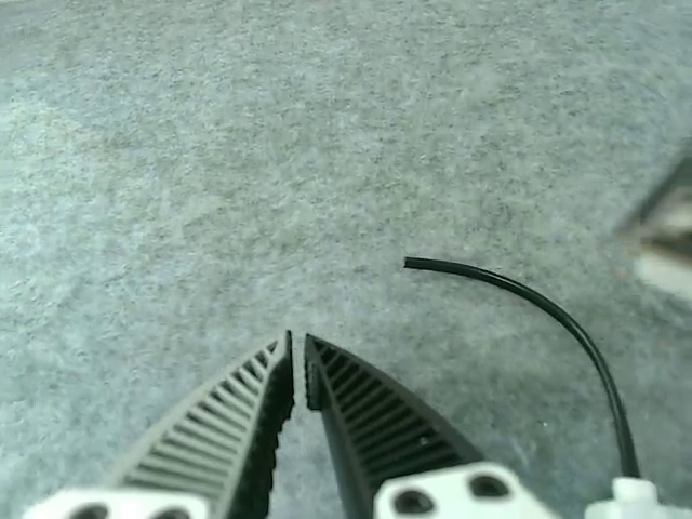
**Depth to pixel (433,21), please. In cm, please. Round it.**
29 cm

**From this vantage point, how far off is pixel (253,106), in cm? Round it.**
27 cm

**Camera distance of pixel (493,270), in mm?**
197 mm

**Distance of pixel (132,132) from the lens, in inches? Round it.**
10 in

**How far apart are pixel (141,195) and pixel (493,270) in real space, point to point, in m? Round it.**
0.17 m

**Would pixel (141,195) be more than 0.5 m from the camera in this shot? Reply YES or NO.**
NO

